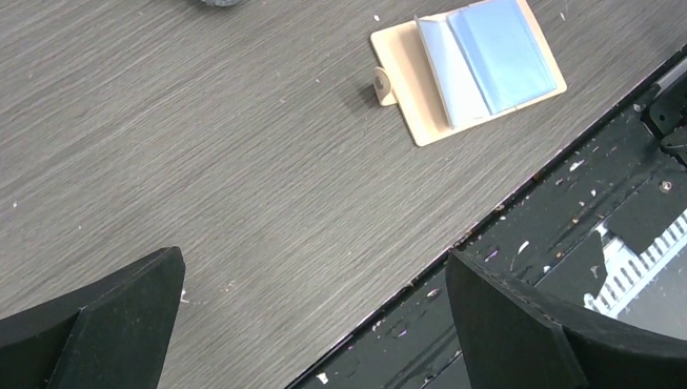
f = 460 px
Input: Say the depth of pixel 505,352. Round it.
Output: 0.10 m.
Input: Give the depth of pixel 606,243 relative to the camera. Round it.
Output: 0.40 m.
Input: How far is pixel 654,205 away from pixel 613,267? Round it.
Output: 0.07 m.
